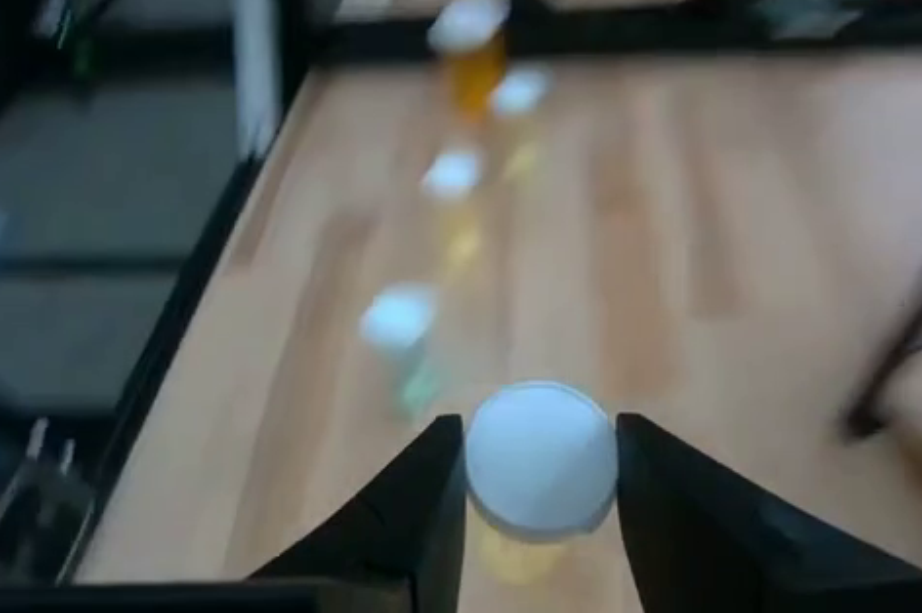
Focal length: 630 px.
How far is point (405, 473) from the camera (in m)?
0.081
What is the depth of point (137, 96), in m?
0.542
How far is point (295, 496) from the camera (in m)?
0.288
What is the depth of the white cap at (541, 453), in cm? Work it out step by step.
Actual size ≈ 2.6 cm
Opposite edges: (541, 381), (541, 539)
Size in pixels = 539 - 381 = 158 px
Depth = focal length * actual size / size in pixels = 630 * 2.6 / 158 = 10.4 cm
